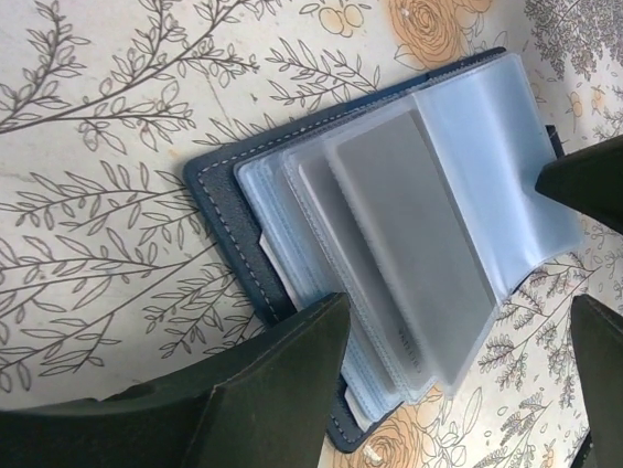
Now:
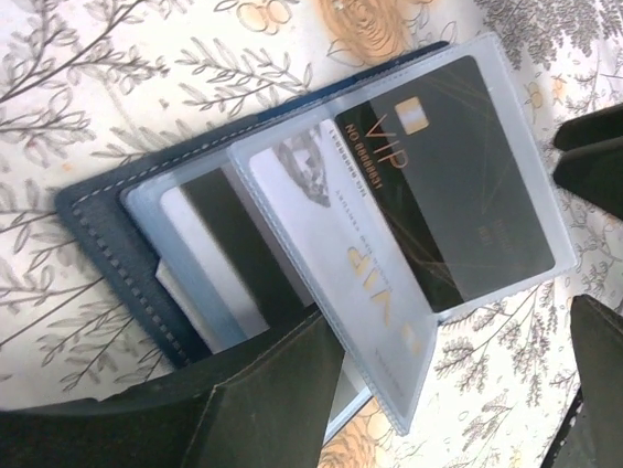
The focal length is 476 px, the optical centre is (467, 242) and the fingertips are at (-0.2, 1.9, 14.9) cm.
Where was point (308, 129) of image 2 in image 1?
[376, 126]
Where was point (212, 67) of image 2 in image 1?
[295, 66]
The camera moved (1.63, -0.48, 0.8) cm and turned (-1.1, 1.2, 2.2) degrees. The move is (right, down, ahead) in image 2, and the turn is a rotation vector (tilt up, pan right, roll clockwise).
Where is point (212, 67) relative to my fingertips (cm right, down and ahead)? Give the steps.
In image 1: (295, 66)
Lens distortion: small
With the camera's turn undone = (295, 66) rotated by (1.1, -1.2, -2.2) degrees = (275, 61)
Shift in x = 275 − 212 = 63 px
Pixels from centre = 275 − 467 = -192 px
Depth = (focal length × move right − pixels from centre × move ahead) ÷ shift = (476 × 1.63 − (-192) × 0.8) ÷ 63 = (775.88 − (-153.6)) ÷ 63 = 929.48 ÷ 63 = 14.8 cm
Right of the camera = (x − centre x) × depth ÷ focal length = (212 − 467) × 14.8 ÷ 476 = -7.9 cm
Down from the camera = (y − centre y) × depth ÷ focal length = (67 − 242) × 14.8 ÷ 476 = -5.4 cm
Offset = (right, down, depth) − fingertips = (-7.9, -5.4, 14.8) − (-0.2, 1.9, 14.9) = (-7.7, -7.3, -0.1) cm
Between the fingers? no
